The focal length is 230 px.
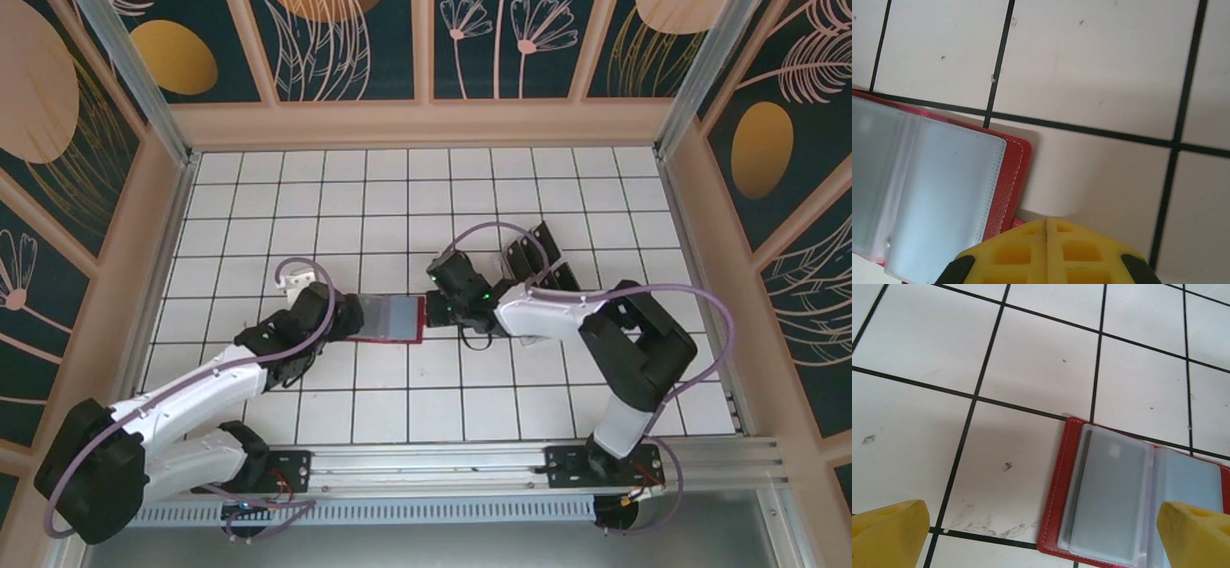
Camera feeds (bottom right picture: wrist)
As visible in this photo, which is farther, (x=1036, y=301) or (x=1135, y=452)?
(x=1036, y=301)

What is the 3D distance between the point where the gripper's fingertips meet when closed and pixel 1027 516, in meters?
0.08

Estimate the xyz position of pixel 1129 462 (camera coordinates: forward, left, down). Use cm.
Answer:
(18.9, -7.3, 2.8)

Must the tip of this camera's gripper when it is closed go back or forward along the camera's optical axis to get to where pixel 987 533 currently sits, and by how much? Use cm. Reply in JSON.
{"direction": "forward", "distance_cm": 6.7}

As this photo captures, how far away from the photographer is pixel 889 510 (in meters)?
0.08

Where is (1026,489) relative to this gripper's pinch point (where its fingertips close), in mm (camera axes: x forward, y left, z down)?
(81, 11, 13)

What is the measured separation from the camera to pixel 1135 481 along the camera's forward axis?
185 millimetres

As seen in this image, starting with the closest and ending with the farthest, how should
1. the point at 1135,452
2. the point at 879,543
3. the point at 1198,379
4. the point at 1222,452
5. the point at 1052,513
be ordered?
the point at 879,543, the point at 1052,513, the point at 1135,452, the point at 1222,452, the point at 1198,379

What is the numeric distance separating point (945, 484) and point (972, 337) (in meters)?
0.12

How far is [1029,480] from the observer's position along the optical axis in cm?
17.7

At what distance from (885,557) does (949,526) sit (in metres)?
0.09

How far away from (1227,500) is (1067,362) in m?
0.19

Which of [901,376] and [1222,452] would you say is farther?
[1222,452]

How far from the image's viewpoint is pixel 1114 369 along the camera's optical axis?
224 mm

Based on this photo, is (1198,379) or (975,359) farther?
(1198,379)

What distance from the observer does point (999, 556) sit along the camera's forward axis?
15.8 cm

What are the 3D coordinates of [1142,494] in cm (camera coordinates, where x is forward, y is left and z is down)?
(18.4, -8.2, 5.3)

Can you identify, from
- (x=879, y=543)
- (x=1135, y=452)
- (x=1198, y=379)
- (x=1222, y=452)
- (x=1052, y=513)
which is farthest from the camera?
(x=1198, y=379)

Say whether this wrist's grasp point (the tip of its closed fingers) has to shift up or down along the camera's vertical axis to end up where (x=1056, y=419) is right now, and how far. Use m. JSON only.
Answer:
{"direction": "up", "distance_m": 0.041}

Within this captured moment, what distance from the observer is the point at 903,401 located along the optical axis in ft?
0.58

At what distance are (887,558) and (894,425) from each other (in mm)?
123

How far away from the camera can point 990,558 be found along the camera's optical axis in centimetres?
15.7

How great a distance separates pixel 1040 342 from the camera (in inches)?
8.52

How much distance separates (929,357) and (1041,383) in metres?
0.10

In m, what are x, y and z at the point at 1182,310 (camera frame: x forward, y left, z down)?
(0.269, -0.166, -0.137)

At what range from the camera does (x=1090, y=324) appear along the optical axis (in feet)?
0.77
